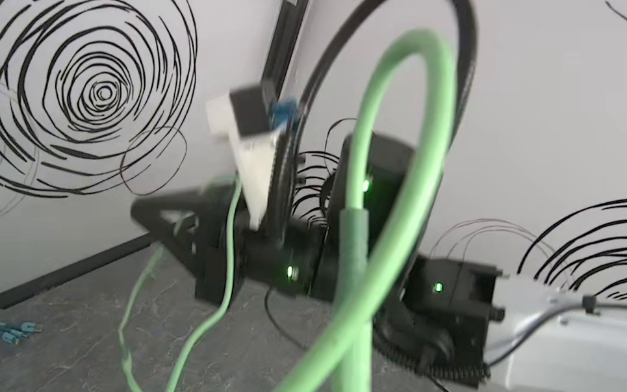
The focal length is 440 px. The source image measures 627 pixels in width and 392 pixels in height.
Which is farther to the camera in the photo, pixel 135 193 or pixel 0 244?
pixel 135 193

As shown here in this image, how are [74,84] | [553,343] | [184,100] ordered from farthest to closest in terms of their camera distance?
[184,100] → [74,84] → [553,343]

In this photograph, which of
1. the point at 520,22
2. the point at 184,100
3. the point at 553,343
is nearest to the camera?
the point at 553,343

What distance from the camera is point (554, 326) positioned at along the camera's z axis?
10.51 inches

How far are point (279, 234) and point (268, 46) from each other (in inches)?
20.90

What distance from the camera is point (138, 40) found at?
1.883ft

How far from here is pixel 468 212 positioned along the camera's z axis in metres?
0.671

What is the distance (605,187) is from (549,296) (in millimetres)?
363

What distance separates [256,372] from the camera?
602 millimetres

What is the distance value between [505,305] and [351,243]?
0.725ft

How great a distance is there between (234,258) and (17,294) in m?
0.460

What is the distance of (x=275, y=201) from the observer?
314 mm

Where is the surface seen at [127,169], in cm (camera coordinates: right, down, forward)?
(-28.3, -3.4, 66.5)

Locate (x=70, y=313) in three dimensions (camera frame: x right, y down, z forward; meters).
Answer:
(-0.330, 0.150, 0.574)

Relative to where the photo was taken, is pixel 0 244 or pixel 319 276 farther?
pixel 0 244

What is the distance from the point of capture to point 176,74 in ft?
2.137

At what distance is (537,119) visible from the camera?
59.1 centimetres

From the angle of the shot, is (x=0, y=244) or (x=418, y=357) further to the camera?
(x=0, y=244)

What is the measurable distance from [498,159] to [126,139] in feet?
1.758

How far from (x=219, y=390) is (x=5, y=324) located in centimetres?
27.6

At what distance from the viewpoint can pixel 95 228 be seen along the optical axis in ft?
2.180

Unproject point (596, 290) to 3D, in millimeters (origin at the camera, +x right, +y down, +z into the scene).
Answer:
(388, 123, 592)

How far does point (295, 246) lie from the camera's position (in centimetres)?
32.2
